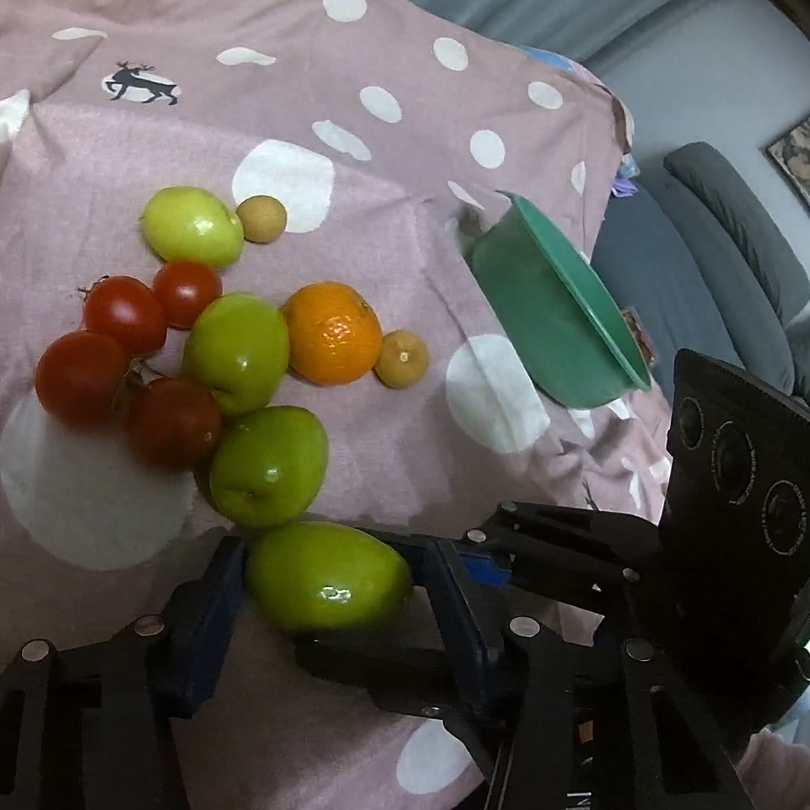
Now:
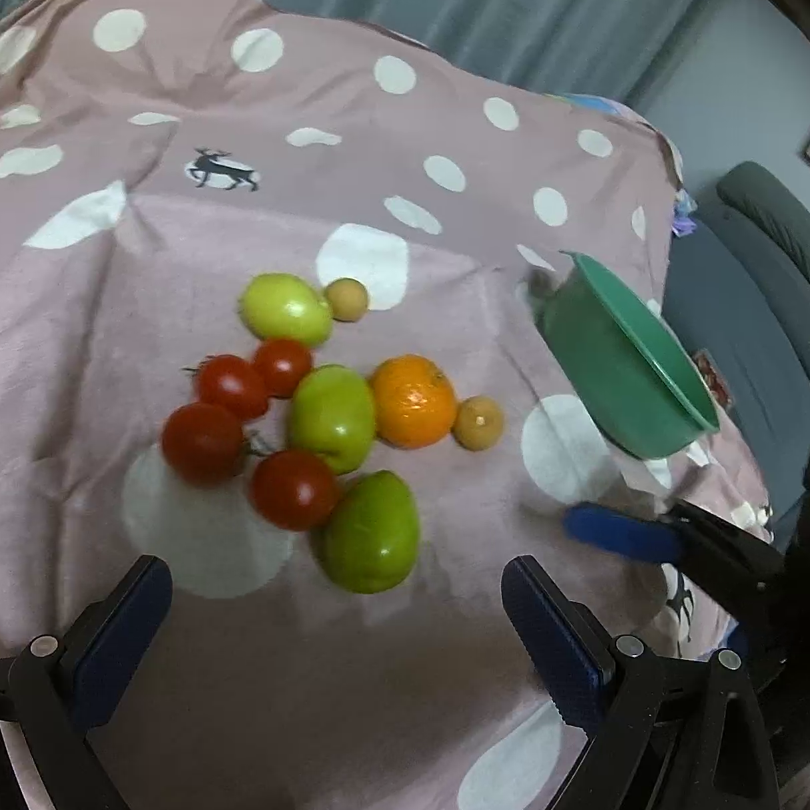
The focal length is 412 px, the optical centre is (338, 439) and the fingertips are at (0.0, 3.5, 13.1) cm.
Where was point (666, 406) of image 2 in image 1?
[597, 356]
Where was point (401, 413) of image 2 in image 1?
[320, 347]
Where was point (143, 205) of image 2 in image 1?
[47, 115]
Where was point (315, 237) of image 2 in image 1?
[233, 151]
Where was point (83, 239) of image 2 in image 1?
out of view
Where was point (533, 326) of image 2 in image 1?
[463, 262]
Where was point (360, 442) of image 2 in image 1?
[267, 376]
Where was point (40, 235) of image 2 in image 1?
out of view
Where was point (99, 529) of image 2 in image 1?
out of view
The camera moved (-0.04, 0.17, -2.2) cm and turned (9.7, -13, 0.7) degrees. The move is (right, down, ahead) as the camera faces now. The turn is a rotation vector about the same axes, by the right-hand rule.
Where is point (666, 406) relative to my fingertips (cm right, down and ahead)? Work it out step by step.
Same point in image 1: (597, 356)
Lens distortion: too large to triangulate
Depth ≈ 22.4 cm
Right of the camera ≈ 23.4 cm
Down from the camera ≈ -2.4 cm
Offset = (right, down, depth) - fingertips = (23.4, -2.4, 22.4) - (0.0, 3.5, 13.1) = (23.4, -5.9, 9.3) cm
Between the fingers? no
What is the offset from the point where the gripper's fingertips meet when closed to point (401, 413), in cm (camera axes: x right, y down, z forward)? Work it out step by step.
Same point in image 1: (320, 347)
Lens distortion: too large to triangulate
Depth ≈ 17.3 cm
Right of the camera = (x - centre x) × depth / focal length = (401 - 338) × 17.3 / 412 = 2.6 cm
Down from the camera = (y - centre y) × depth / focal length = (413 - 439) × 17.3 / 412 = -1.1 cm
Offset = (right, down, depth) - fingertips = (2.6, -1.1, 17.3) - (0.0, 3.5, 13.1) = (2.6, -4.6, 4.2) cm
Between the fingers? no
